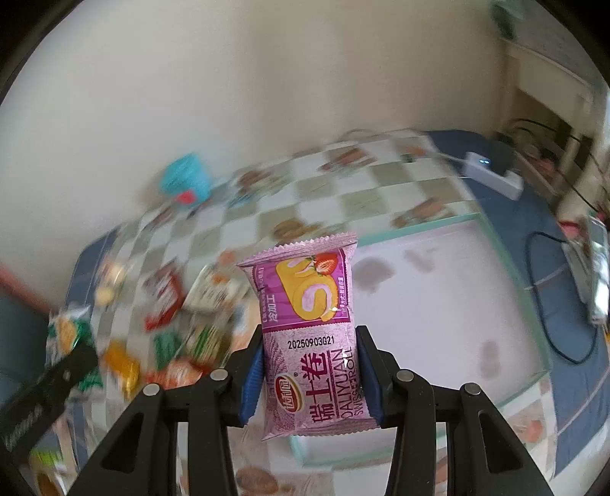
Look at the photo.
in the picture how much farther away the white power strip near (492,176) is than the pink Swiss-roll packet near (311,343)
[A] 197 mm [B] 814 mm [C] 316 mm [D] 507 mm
[A] 197 mm
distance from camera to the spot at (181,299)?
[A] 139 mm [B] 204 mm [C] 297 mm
[C] 297 mm
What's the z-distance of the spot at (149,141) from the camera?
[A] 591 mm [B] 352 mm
[B] 352 mm
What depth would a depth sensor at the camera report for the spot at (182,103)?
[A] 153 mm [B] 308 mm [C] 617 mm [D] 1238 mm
[B] 308 mm
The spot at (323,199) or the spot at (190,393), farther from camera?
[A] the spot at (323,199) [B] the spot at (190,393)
[A] the spot at (323,199)
